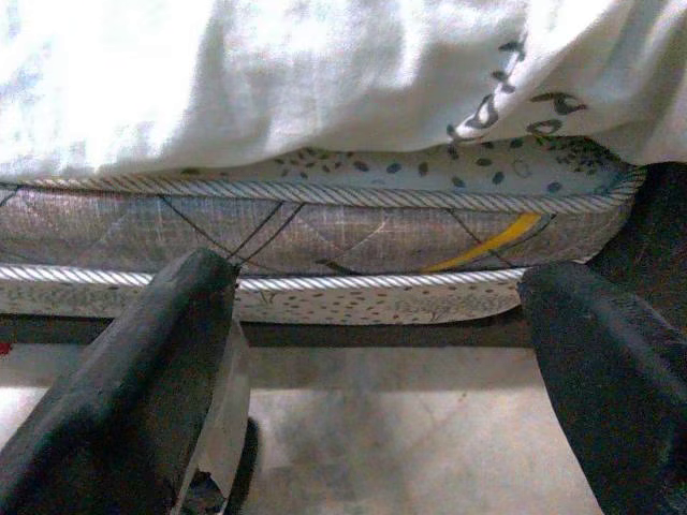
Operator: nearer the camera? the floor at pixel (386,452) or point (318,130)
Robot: Point (318,130) is closer.
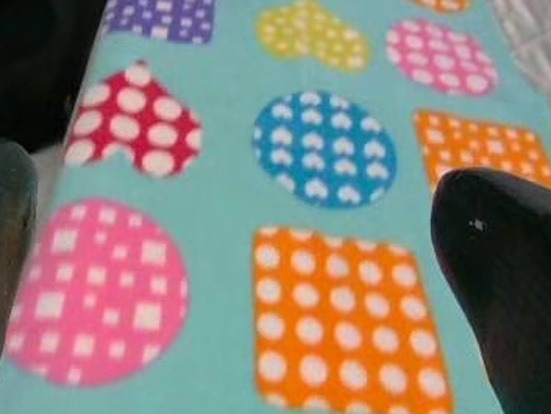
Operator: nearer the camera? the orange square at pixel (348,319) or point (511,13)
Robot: The orange square at pixel (348,319) is closer.
